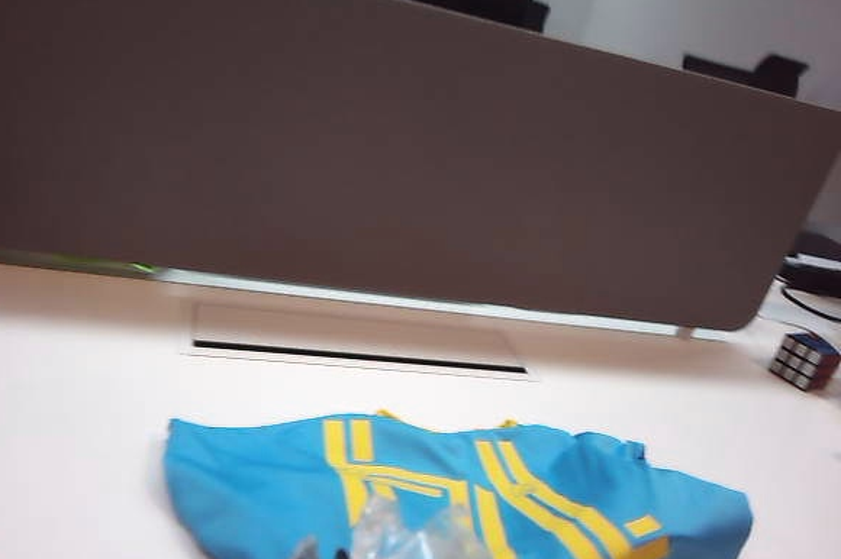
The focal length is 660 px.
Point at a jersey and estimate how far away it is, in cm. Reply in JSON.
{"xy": [574, 519], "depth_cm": 46.2}
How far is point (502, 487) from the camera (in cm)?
54.7
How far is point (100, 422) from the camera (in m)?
0.534
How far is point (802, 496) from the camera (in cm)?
66.0
